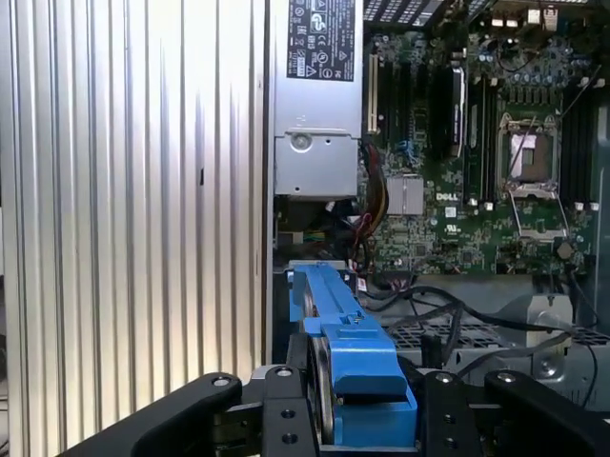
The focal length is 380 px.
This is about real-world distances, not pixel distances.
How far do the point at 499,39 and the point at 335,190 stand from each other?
1.068 feet

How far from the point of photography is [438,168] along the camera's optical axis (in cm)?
44.5

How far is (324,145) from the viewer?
286 millimetres

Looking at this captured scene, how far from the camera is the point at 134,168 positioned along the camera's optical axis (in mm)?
441

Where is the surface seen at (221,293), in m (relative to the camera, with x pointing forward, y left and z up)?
(0.455, 0.100, -0.072)

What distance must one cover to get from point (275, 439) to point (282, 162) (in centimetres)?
22.7

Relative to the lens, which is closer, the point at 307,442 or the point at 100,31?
the point at 307,442

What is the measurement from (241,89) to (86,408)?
0.421m

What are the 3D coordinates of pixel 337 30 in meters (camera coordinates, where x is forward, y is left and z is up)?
(0.283, -0.025, 0.153)

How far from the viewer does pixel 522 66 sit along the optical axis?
0.446 metres

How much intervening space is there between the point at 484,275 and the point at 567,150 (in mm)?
183

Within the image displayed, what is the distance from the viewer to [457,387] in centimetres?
9.8

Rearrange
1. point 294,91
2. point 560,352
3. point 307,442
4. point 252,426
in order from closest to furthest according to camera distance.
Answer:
point 307,442, point 252,426, point 294,91, point 560,352

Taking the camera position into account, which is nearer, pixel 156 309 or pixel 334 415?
pixel 334 415

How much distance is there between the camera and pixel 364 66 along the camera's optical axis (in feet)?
1.403

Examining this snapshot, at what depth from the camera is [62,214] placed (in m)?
0.441

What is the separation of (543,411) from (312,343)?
0.070m

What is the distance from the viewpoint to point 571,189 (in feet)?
1.505

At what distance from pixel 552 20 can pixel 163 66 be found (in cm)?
44.7

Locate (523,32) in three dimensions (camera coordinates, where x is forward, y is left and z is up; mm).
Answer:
(437, -257, 236)

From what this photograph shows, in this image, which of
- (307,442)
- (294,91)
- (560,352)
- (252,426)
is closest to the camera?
(307,442)

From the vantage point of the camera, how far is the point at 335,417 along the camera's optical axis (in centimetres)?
10.1

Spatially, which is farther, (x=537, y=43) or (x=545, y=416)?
(x=537, y=43)
